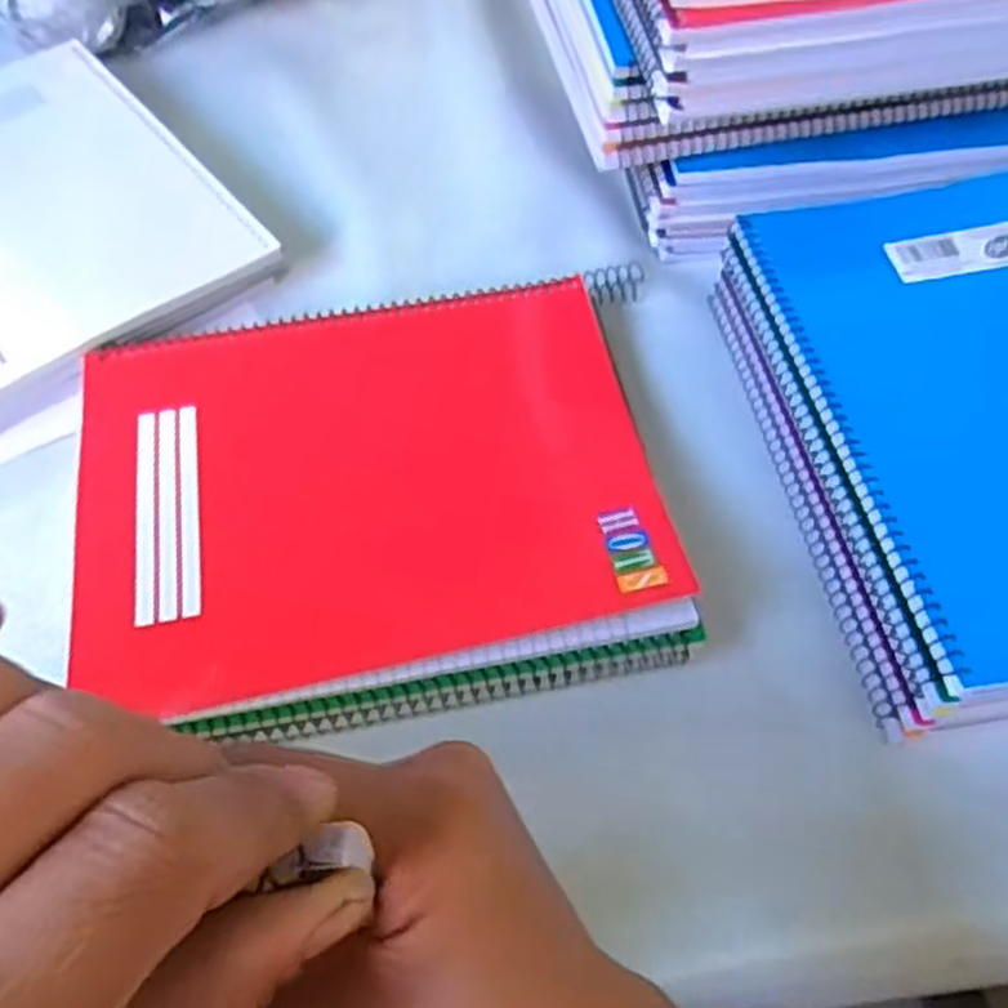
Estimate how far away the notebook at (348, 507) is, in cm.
41.9
